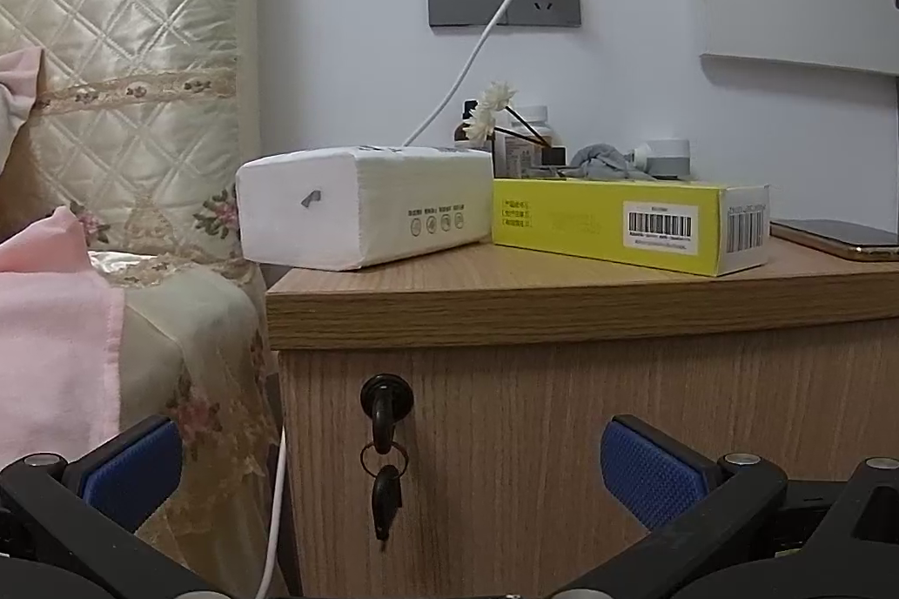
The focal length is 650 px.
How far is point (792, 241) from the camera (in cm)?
36.2
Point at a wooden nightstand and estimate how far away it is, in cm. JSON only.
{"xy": [815, 362], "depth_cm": 27.7}
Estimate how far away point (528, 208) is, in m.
0.37
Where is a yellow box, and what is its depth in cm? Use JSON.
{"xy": [694, 229], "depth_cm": 27.1}
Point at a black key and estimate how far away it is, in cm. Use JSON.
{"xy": [385, 500], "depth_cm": 25.9}
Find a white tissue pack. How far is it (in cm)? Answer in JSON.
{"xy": [323, 209], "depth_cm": 31.7}
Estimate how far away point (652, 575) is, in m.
0.07
